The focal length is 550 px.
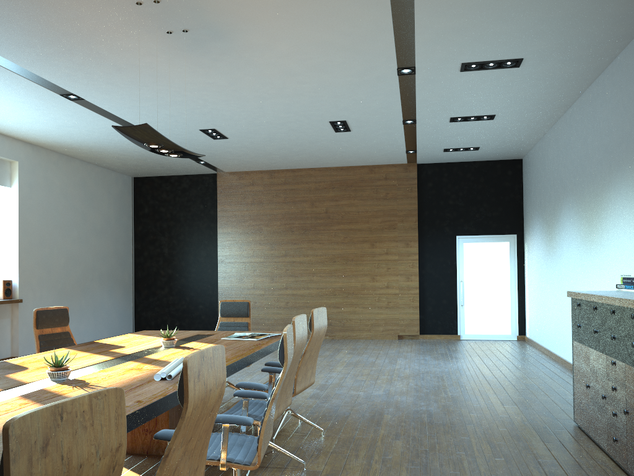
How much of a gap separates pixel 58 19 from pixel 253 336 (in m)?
3.38

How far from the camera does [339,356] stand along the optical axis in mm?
9335

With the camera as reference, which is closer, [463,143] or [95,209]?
[463,143]

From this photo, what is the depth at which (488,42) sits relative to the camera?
549 cm

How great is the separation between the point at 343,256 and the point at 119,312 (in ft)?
16.8

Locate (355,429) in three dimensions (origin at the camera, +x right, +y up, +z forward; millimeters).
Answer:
(348, -1515, 5015)

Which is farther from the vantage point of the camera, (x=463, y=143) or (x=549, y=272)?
(x=463, y=143)

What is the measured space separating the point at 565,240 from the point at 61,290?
874cm

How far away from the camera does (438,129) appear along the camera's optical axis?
885 centimetres

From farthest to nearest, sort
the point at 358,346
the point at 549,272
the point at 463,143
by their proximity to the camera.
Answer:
1. the point at 358,346
2. the point at 463,143
3. the point at 549,272

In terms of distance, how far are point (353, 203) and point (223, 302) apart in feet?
19.1

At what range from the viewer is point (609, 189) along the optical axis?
6191mm

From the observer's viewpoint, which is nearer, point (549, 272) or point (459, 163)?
point (549, 272)

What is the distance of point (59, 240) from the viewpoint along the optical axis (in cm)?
1020

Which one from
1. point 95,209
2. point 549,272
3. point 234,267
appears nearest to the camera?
point 549,272

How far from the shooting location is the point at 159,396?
2.86 meters

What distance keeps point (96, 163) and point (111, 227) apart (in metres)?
1.42

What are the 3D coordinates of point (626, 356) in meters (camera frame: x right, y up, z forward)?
(2.13, -0.64, 3.78)

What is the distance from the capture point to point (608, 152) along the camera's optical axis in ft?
20.4

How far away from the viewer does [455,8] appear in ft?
15.6

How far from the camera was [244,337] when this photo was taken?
5340mm

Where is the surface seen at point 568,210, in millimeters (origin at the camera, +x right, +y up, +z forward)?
(3616, 760, 7880)

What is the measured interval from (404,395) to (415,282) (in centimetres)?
539
